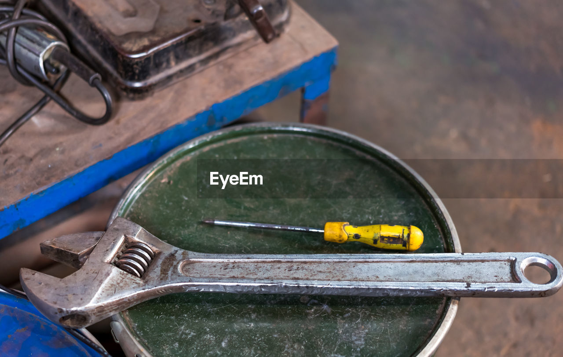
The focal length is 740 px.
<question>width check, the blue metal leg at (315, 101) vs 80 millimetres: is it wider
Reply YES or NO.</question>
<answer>NO</answer>
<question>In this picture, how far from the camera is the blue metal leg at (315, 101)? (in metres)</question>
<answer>0.901</answer>
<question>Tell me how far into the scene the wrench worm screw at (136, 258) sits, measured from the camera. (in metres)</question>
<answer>0.636</answer>
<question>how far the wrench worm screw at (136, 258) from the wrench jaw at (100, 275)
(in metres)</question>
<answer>0.034</answer>
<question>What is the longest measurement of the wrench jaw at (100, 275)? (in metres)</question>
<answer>0.133</answer>
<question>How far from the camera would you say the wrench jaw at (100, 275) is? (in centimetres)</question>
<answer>61.8</answer>
